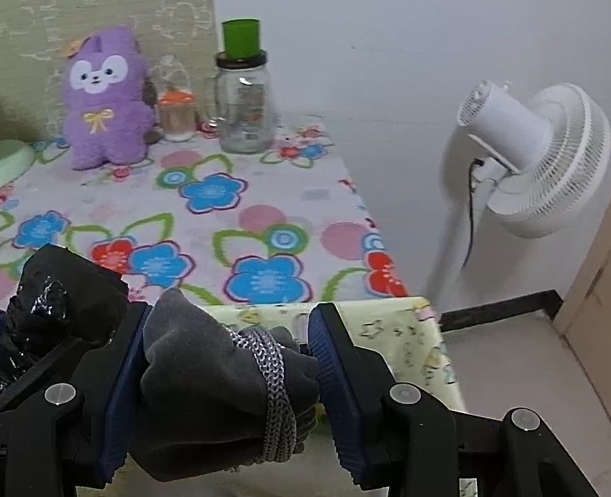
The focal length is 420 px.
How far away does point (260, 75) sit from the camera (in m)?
0.522

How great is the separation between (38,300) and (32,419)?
0.063 m

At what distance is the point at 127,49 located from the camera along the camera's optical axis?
1.761 ft

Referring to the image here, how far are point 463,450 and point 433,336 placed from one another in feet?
0.516

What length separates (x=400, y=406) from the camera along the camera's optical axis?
3.17 inches

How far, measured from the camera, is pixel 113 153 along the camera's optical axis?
54.1 cm

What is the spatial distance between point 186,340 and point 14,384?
0.181ft

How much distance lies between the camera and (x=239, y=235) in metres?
0.441

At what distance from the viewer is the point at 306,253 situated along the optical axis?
1.391ft

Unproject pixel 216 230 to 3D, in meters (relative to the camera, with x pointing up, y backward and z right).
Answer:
(0.019, -0.446, -0.096)

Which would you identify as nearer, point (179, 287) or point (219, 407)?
point (219, 407)

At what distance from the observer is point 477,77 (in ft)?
2.372

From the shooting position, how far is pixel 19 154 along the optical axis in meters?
0.551

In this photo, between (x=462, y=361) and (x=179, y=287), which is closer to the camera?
(x=179, y=287)

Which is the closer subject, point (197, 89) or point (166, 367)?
point (166, 367)

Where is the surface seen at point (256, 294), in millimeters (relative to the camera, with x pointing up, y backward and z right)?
(-42, -378, -44)

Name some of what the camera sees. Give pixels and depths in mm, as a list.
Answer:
- pale yellow patterned fabric bin (432, 354): 219 mm
- black roll (73, 293): 120 mm

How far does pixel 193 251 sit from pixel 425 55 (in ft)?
1.815
